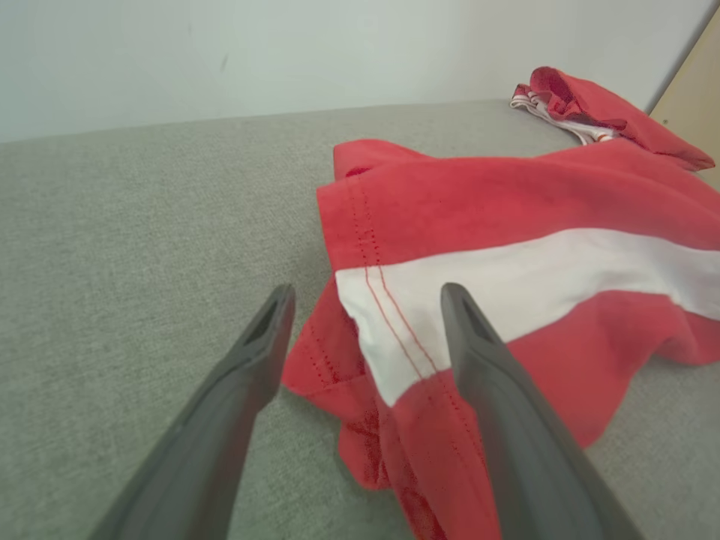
Q: Given point <607, 385> and point <668, 371>, return the one farther from the camera.
A: Point <668, 371>.
Q: Given point <382, 364> and point <576, 236>, return the one farther from the camera.
A: Point <576, 236>.
Q: Given point <277, 339> and point <668, 418>, return the one farther from the camera.
A: Point <668, 418>.
Q: If you stretched a string from point <576, 236> straight to point <157, 367>, how long would it be (centimetres)? Roughly is fine. Say it as you would aloud.
A: Eighteen centimetres.
Q: Give me the depth of point <157, 367>. Measure in centimetres. Roughly is fine. Say it as you would aloud.
A: Thirteen centimetres.
Q: how far apart point <382, 364> and point <607, 385>
Measure in centimetres. Roughly is fine. Say it as you would aloud.
A: Ten centimetres.
